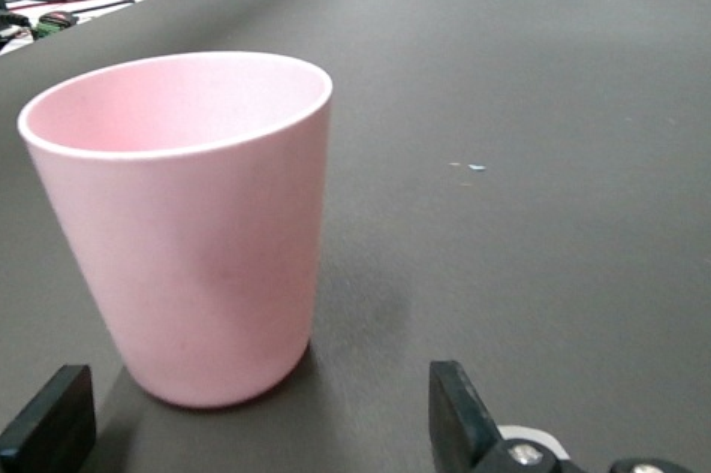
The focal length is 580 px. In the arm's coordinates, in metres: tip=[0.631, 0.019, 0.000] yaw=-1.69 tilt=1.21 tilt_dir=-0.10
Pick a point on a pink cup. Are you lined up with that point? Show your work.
Pink cup: at (181, 162)
Going straight down, the gripper lands at: (264, 402)
Error right in the picture ≈ -0.006 m
Error up in the picture ≈ -0.019 m, ignoring height (the point only appears above the landing spot because of the viewpoint)
Picture right, in the arm's axes = (cos(yaw), sin(yaw)) = (cos(-1.69), sin(-1.69)) = (-0.119, -0.993)
Picture up, in the arm's axes = (-sin(yaw), cos(yaw)) = (0.993, -0.119)
Move = error right × picture right + error up × picture up = -0.006 × (-0.119, -0.993) + (-0.019) × (0.993, -0.119) = (-0.018, 0.008) m
New position = tip + move = (0.631, 0.019) + (-0.018, 0.008) = (0.613, 0.027) m
Distance to move = √((-0.018)² + 0.008²) = 0.01970 m
Lined up (within 0.02 m)? 0.01970 < 0.02, so yes
